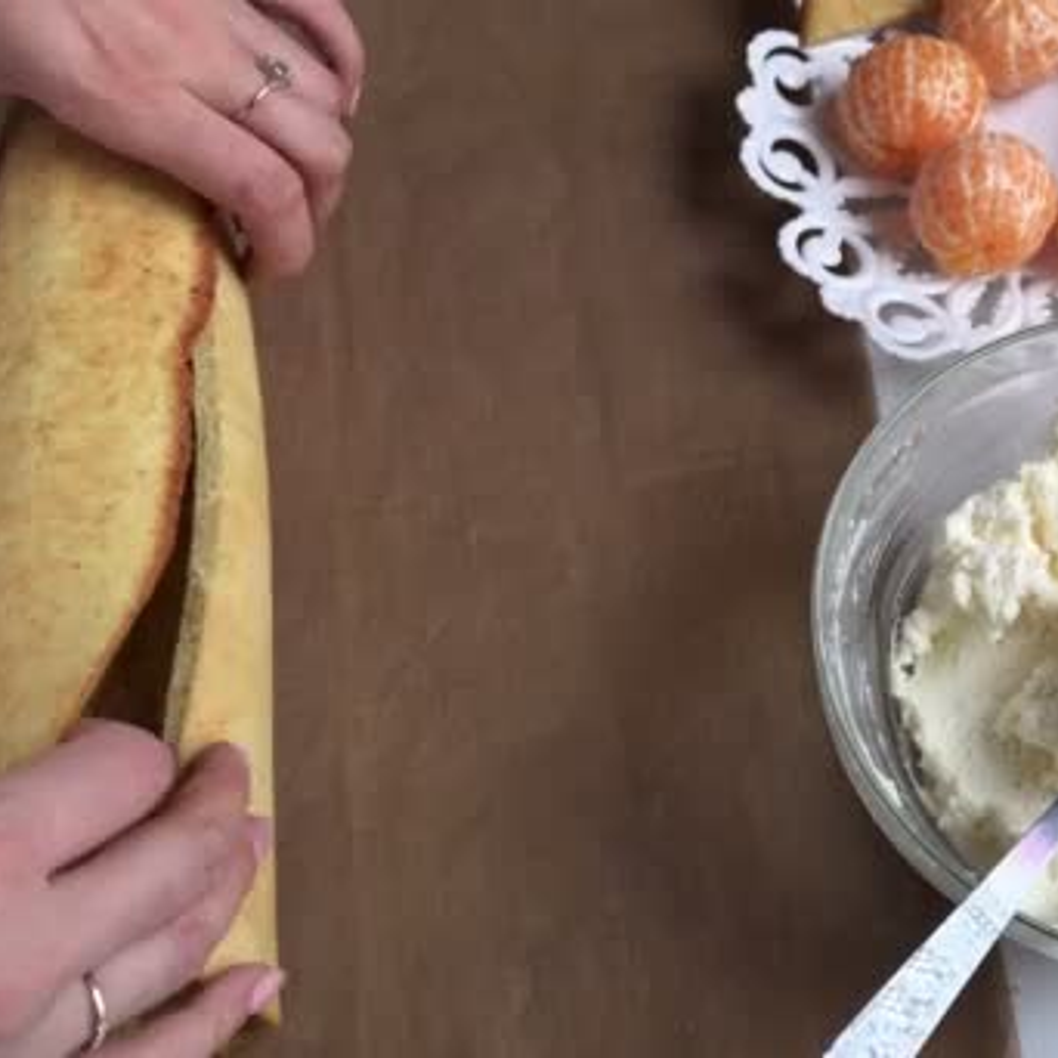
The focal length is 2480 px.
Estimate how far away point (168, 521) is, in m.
0.664
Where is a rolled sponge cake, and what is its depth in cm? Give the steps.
Pixel: (103, 484)
Endpoints: (78, 137), (215, 960)
Apparent size = √((215 - 78)² + (960 - 137)²) = 834 px
Actual size ≈ 22.5 cm
Depth = focal length × actual size / apparent size = 2480 × 22.5 / 834 = 66.9 cm
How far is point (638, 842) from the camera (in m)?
0.722
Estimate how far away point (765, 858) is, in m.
0.720
